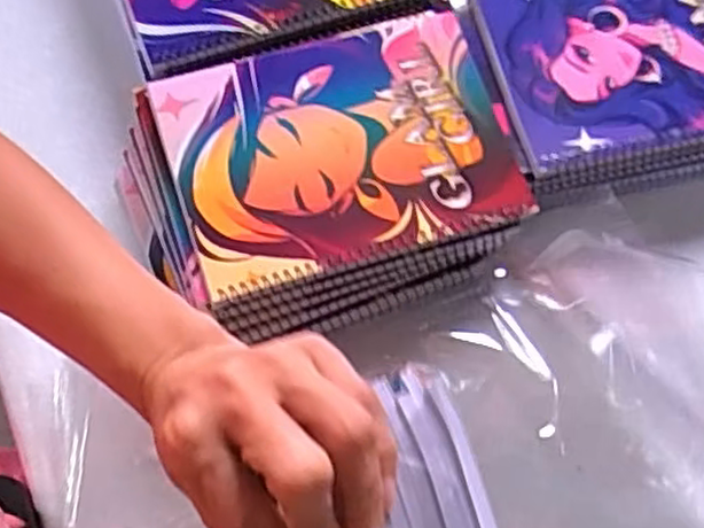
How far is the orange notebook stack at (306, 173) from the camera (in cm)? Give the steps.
Edges: (139, 231), (510, 128)
Physical size ≈ 24.0 cm
Size in pixels = √((510 - 139)² + (231 - 128)²) = 385 px
Focal length ≈ 780 px
Depth = focal length · physical size / size in pixels = 780 · 24.0 / 385 = 48.6 cm
